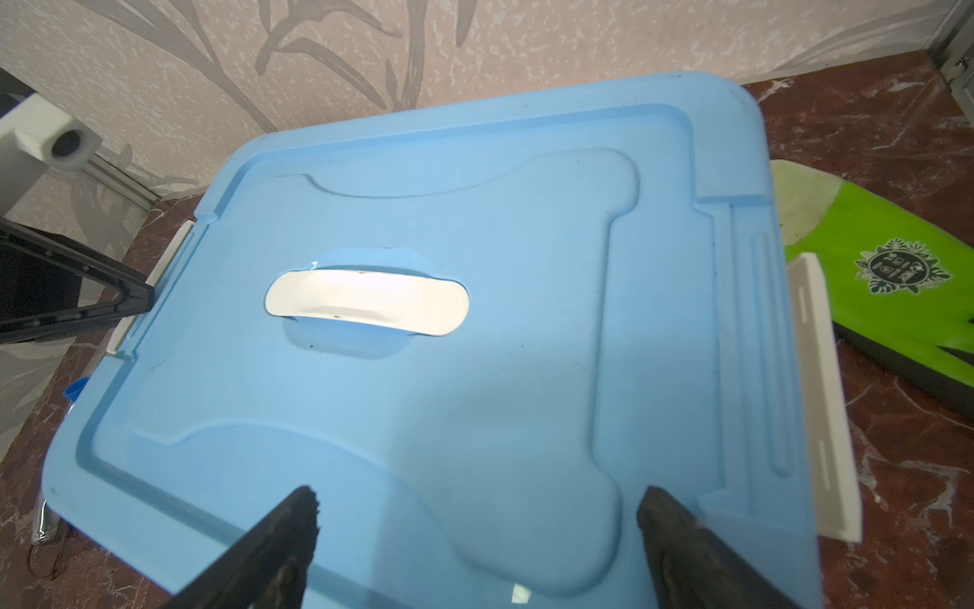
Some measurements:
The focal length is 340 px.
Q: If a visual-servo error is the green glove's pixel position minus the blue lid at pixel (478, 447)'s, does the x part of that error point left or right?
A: right
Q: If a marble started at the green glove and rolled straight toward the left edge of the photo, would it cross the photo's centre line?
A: yes
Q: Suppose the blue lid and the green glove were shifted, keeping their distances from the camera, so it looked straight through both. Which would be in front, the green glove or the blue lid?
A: the blue lid
